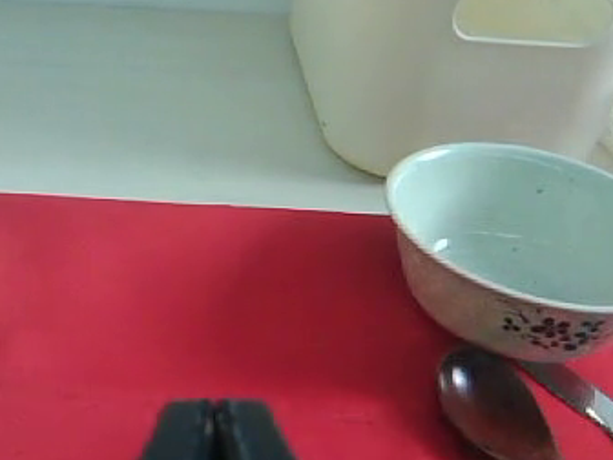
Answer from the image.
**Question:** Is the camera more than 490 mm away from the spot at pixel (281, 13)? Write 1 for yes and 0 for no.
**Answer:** 1

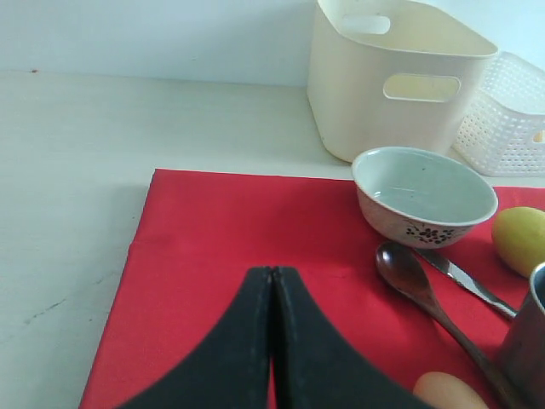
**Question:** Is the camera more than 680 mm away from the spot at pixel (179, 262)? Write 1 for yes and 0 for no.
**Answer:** 0

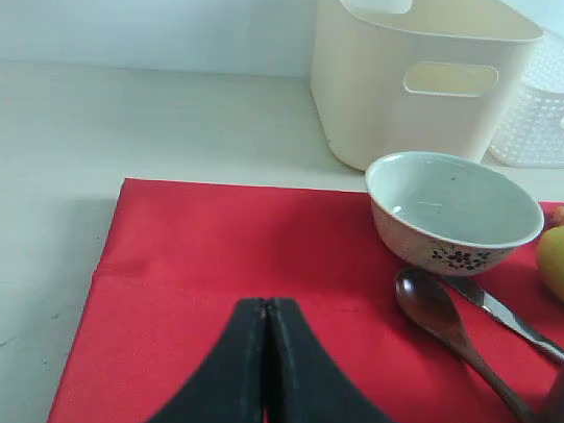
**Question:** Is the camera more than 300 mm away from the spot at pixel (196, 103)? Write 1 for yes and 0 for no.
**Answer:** 1

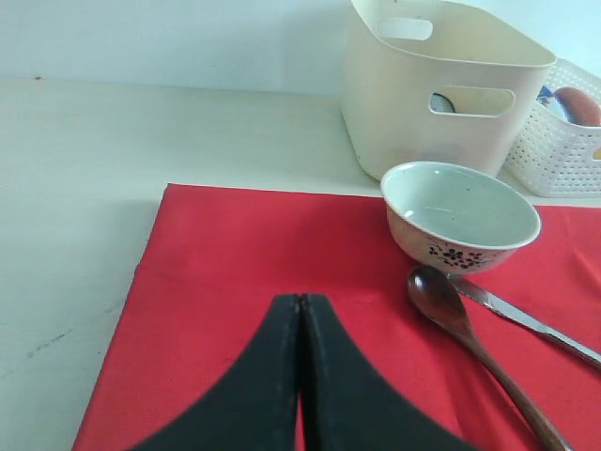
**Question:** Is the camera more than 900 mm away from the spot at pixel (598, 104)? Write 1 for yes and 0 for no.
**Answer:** 0

